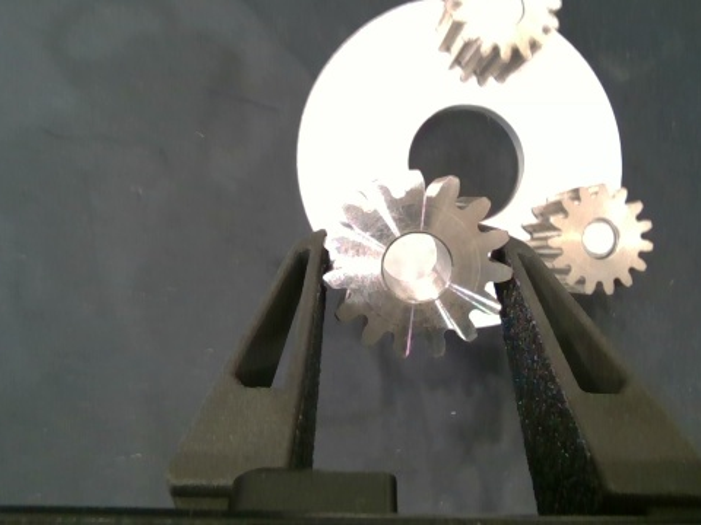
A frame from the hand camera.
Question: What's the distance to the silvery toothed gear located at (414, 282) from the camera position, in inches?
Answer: 4.2 inches

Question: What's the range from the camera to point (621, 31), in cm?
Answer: 20.7 centimetres

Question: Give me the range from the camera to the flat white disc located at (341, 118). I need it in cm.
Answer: 19.5 centimetres

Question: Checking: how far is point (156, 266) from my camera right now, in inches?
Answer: 7.8 inches

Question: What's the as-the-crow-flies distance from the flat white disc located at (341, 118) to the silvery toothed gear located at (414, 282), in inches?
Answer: 4.4 inches

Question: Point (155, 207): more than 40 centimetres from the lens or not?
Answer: No

